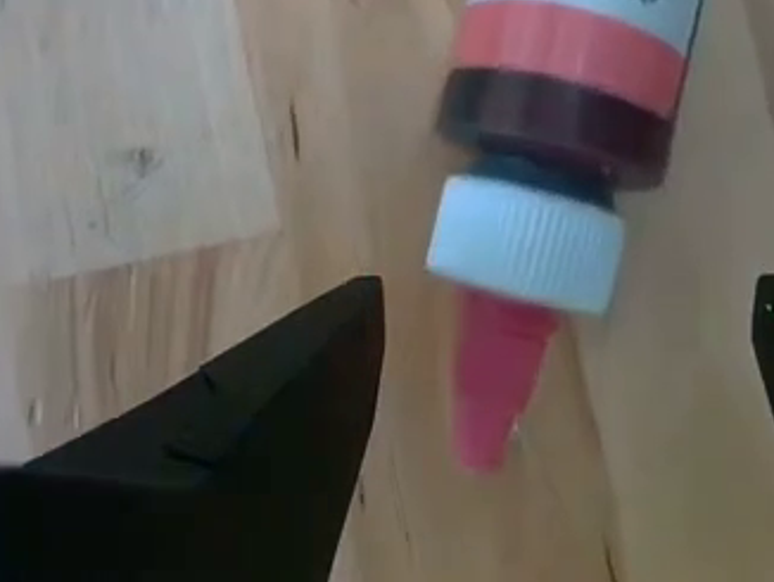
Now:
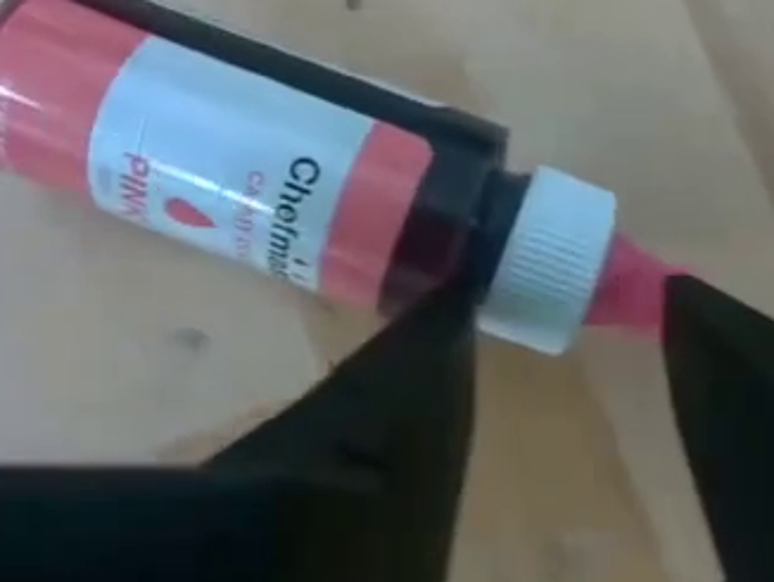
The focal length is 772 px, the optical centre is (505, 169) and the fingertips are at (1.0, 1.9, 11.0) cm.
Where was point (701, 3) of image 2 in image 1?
out of view
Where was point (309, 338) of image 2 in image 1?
[271, 177]
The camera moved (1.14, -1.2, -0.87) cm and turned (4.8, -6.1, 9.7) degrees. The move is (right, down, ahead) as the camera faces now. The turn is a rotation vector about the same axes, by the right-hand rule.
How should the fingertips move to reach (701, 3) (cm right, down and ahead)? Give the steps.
Same point in image 1: out of view, so can't triangulate
Depth by eye ≈ 14.3 cm
Right of the camera = (x - centre x) × depth / focal length = (701 - 505) × 14.3 / 772 = 3.6 cm
Down from the camera = (y - centre y) × depth / focal length = (3 - 169) × 14.3 / 772 = -3.1 cm
From the fingertips = (right, down, depth) - fingertips = (3.6, -3.1, 14.3) - (1.0, 1.9, 11.0) = (2.6, -5.0, 3.3) cm
Between the fingers? no
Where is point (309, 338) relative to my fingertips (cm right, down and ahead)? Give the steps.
Same point in image 1: (271, 177)
Lens distortion: small
Without the rotation = (271, 177) rotated by (-4.8, 6.1, -9.7) degrees = (367, 272)
Disparity in y = 272 - 338 = -66 px
Pixels from centre = 272 - 169 = 103 px
Depth = (focal length × move down - pixels from centre × move ahead) / disparity = (772 × (-1.2) - 103 × (-0.87)) / (-66) = (-926.4 - (-89.61)) / (-66) = -836.79 / (-66) = 12.7 cm
Right of the camera = (x - centre x) × depth / focal length = (309 - 505) × 12.7 / 772 = -3.2 cm
Down from the camera = (y - centre y) × depth / focal length = (338 - 169) × 12.7 / 772 = 2.8 cm
From the fingertips = (right, down, depth) - fingertips = (-3.2, 2.8, 12.7) - (1.0, 1.9, 11.0) = (-4.2, 0.9, 1.7) cm
Between the fingers? maybe
